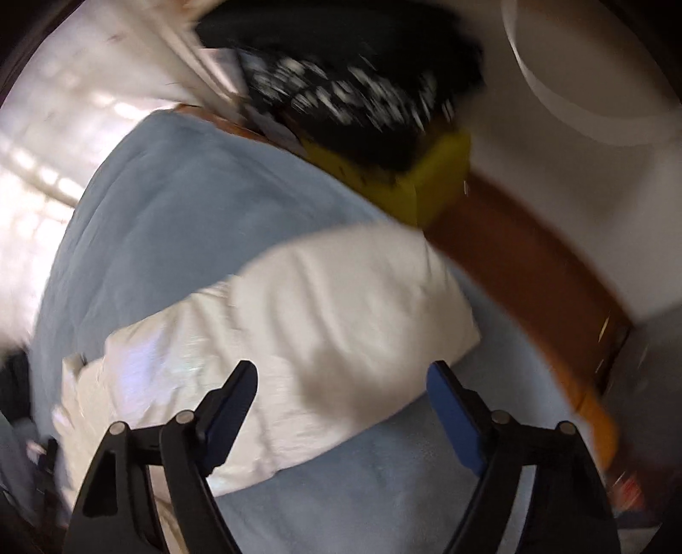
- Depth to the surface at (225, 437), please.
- I'd say 0.07 metres.
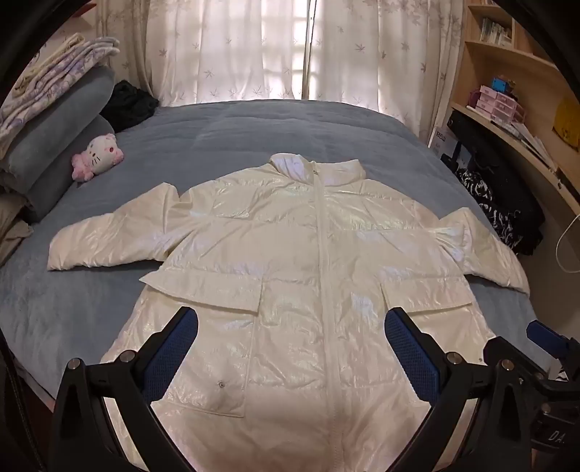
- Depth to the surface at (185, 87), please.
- I'd say 1.02 metres.
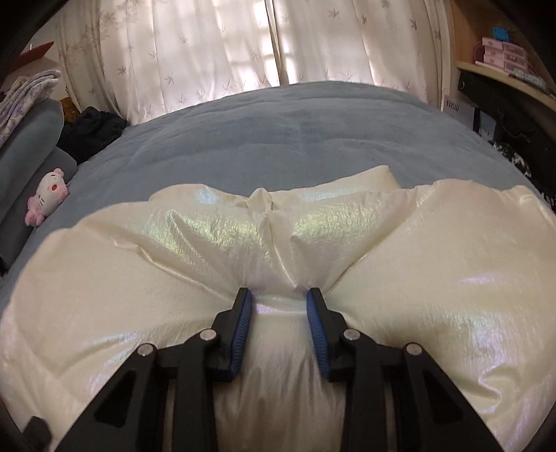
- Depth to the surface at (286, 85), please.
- I'd say 0.79 metres.
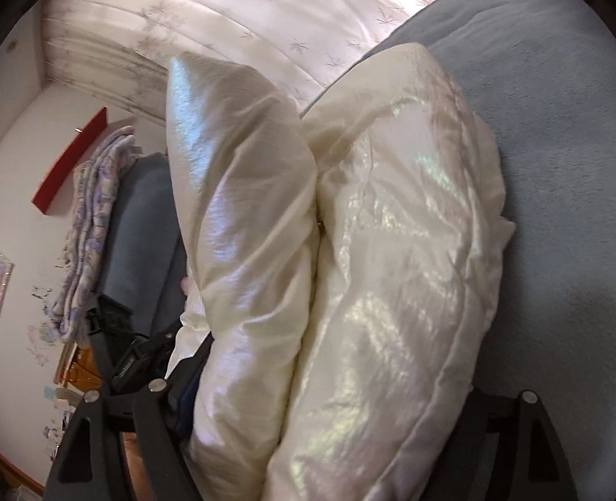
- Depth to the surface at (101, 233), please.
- I'd say 0.54 metres.
